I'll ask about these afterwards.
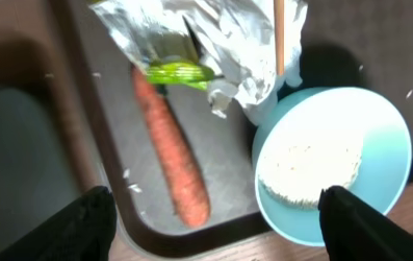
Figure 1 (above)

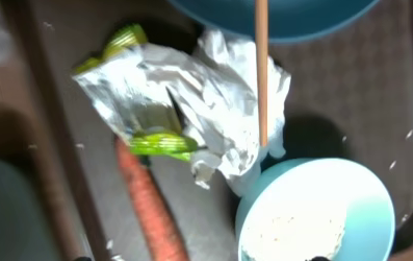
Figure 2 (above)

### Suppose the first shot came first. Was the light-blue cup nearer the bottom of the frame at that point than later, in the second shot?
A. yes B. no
B

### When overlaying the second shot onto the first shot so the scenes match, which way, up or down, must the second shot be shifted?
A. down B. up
B

